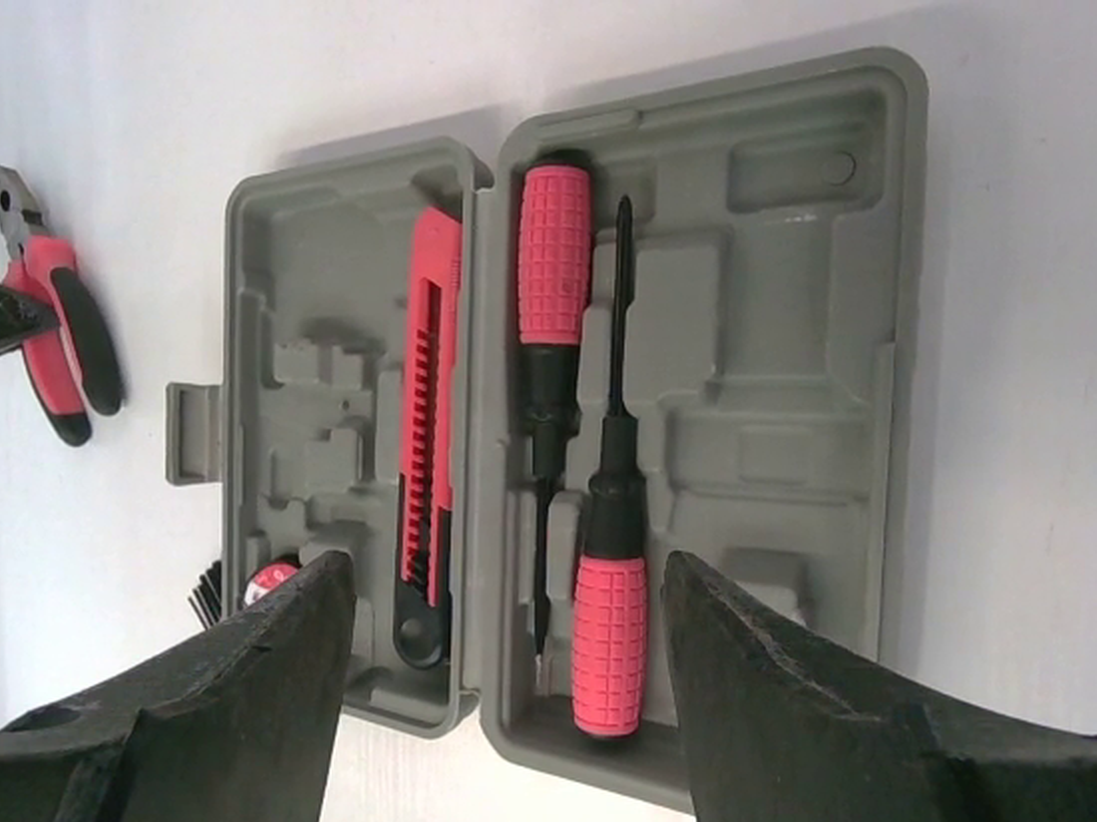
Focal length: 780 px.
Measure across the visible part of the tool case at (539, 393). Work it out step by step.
True span ≈ 19.8 cm
Edge pixels: (517, 761), (556, 113)
Span in pixels = √((556 − 517)² + (761 − 113)²) = 649 px
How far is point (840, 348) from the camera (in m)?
0.197
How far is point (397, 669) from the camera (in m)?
0.288
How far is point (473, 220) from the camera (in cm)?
24.7
